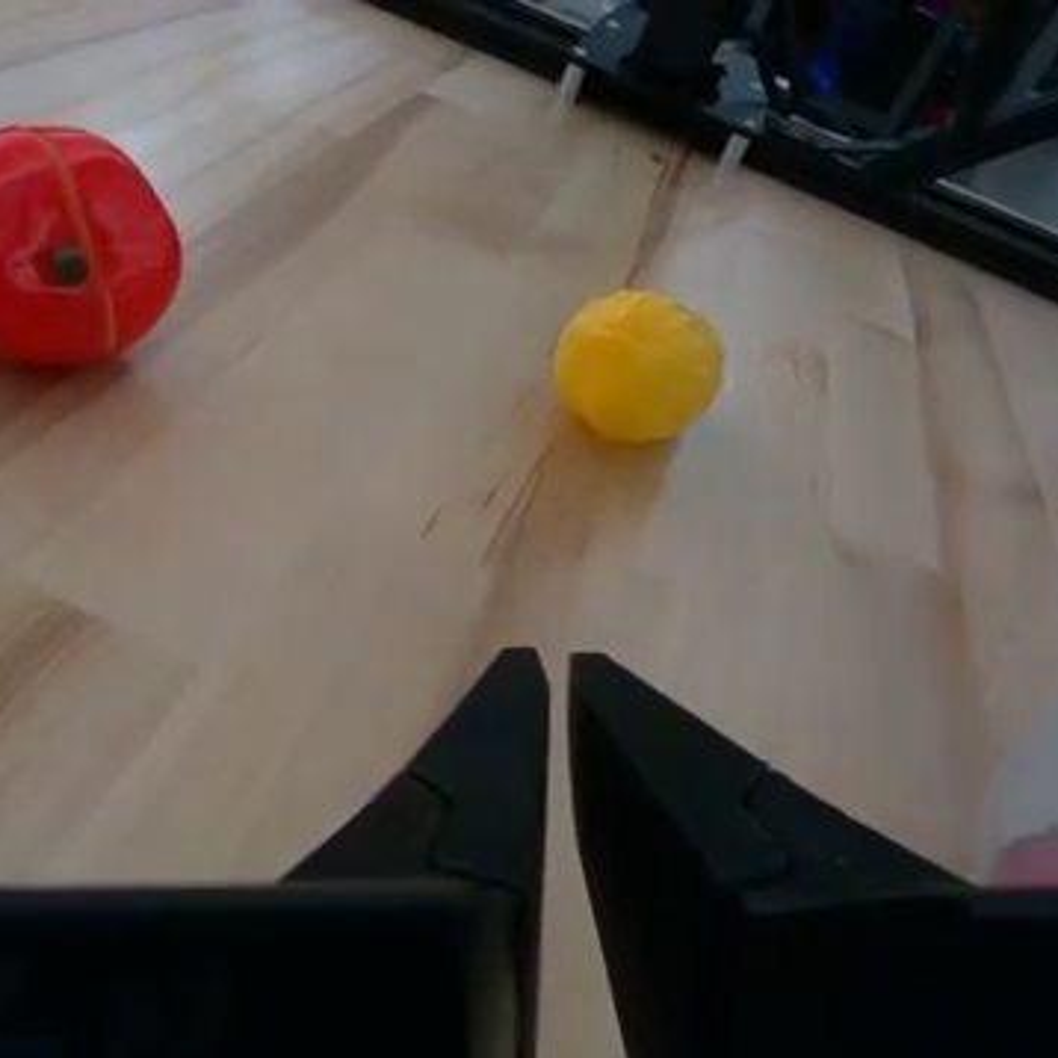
the yellow fruit at [642, 367] camera distance:
280 mm
the yellow fruit at [642, 367] measured width:
51 mm
distance from camera to the red fruit at [51, 243]:
219 mm
